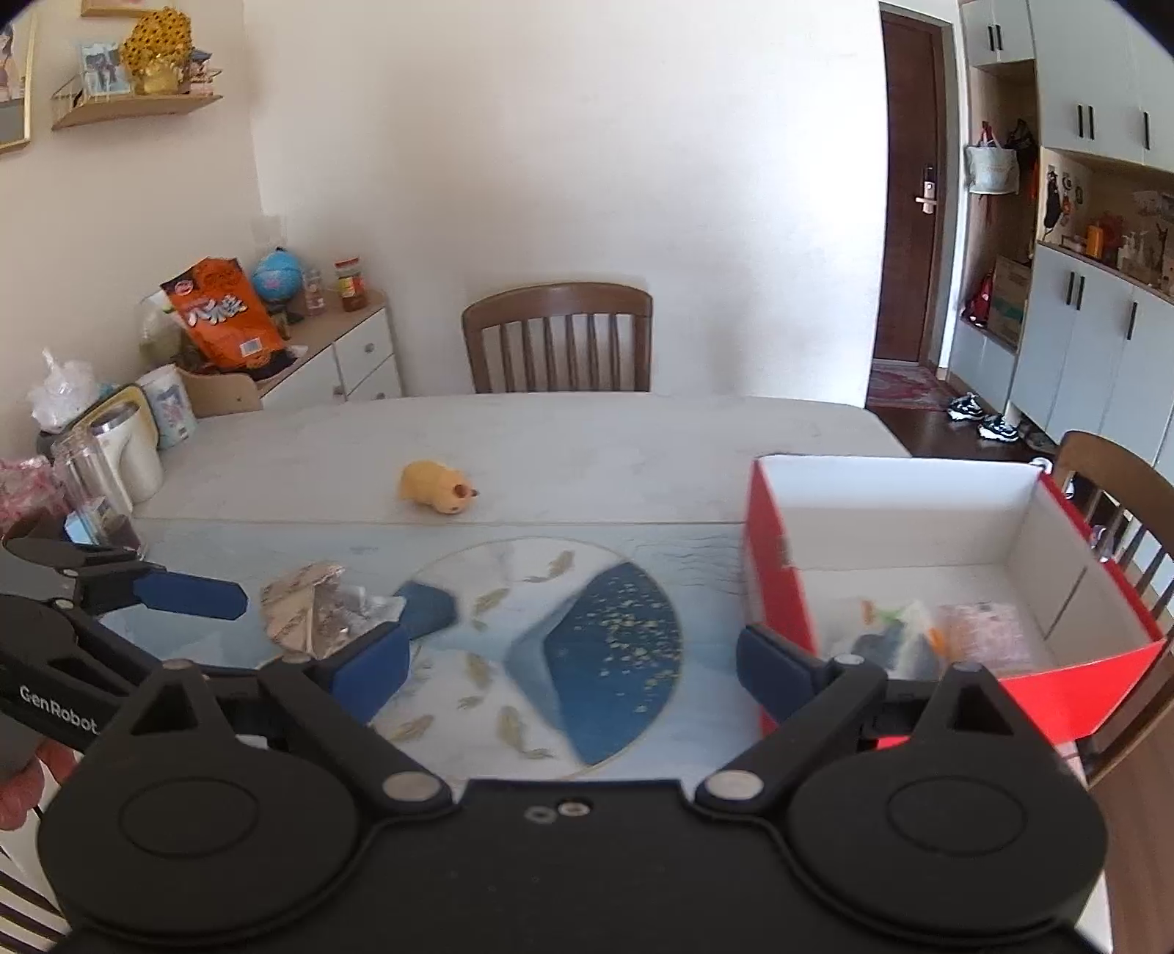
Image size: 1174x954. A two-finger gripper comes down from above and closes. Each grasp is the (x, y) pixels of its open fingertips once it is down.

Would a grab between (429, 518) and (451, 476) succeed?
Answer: Yes

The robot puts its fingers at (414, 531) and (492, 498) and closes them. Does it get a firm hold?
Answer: No

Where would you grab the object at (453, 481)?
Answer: [[401, 511], [475, 480]]

